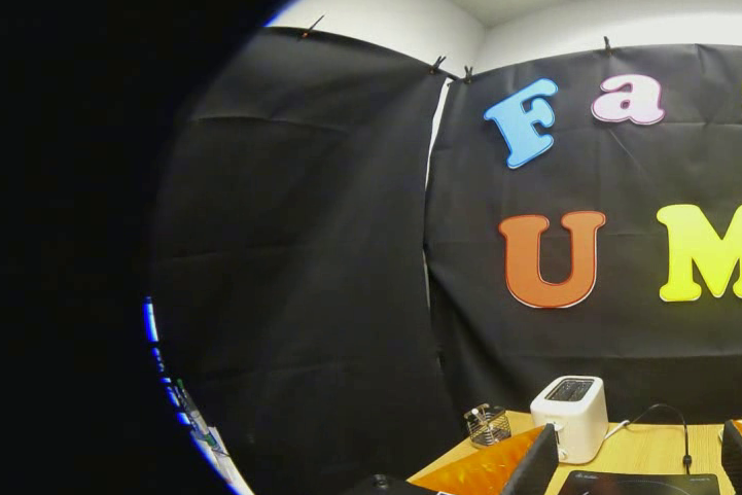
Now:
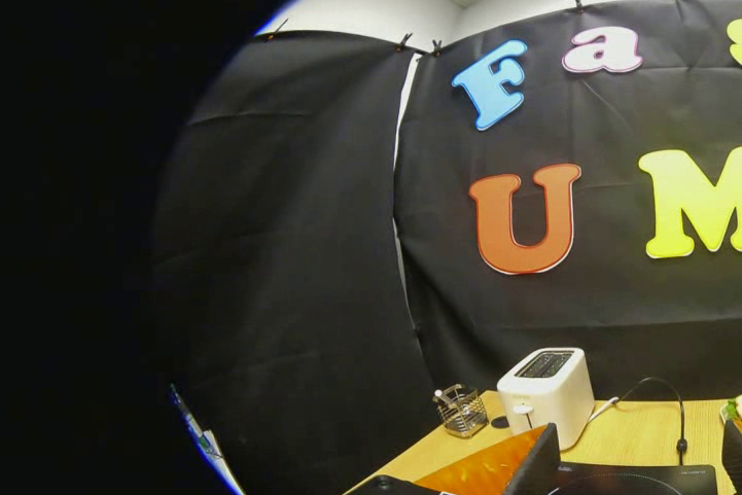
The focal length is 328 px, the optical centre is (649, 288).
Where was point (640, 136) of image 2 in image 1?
[659, 188]
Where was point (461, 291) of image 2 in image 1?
[486, 318]
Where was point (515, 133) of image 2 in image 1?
[544, 175]
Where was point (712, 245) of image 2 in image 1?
[717, 292]
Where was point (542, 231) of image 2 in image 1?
[567, 270]
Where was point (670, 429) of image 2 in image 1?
[676, 447]
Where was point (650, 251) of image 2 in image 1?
[663, 295]
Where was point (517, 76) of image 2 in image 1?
[547, 118]
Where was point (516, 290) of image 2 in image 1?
[539, 322]
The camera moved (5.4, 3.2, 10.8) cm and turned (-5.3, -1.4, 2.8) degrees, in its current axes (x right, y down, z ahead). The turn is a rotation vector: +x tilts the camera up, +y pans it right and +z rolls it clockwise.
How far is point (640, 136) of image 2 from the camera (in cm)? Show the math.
Match in image 1: (659, 188)
Lens distortion: too large to triangulate
Estimated depth ≈ 71.0 cm
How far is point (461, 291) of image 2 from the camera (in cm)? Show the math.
Match in image 1: (486, 318)
Lens distortion: too large to triangulate
Estimated depth ≈ 77.1 cm
